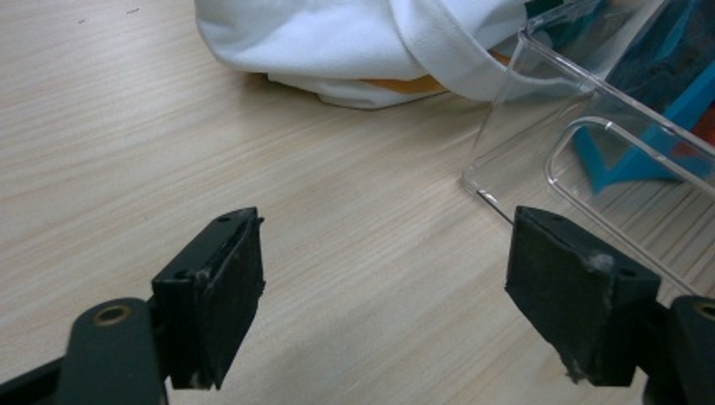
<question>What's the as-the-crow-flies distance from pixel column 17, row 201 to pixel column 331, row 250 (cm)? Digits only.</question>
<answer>14</answer>
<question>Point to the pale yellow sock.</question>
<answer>not in frame</answer>
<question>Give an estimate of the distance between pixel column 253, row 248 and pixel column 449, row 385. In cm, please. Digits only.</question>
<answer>9</answer>
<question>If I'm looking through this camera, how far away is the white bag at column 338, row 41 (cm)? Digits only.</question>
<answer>19</answer>
